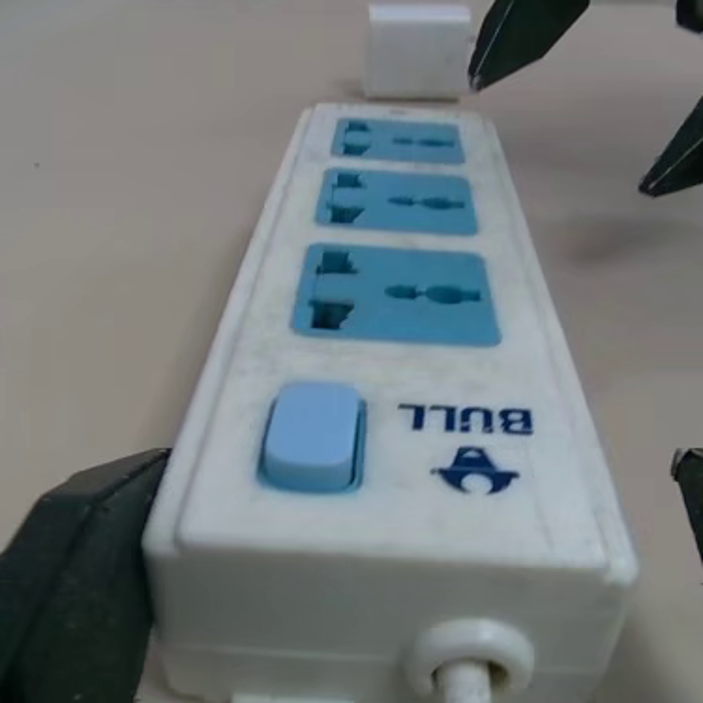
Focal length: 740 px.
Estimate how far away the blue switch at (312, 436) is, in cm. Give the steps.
Physical size ≈ 1.2 cm
Opposite edges: (266, 434), (360, 440)
Apparent size = √((360 − 266)² + (440 − 434)²) = 94 px
Depth = focal length × physical size ÷ apparent size = 740 × 1.2 ÷ 94 = 9.4 cm
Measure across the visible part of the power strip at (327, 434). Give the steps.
Physical size ≈ 6.1 cm
Opposite edges: (172, 464), (579, 386)
Apparent size = √((579 − 172)² + (464 − 386)²) = 414 px
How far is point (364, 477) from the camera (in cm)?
9.5
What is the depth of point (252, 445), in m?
0.099
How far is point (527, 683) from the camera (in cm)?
9.7
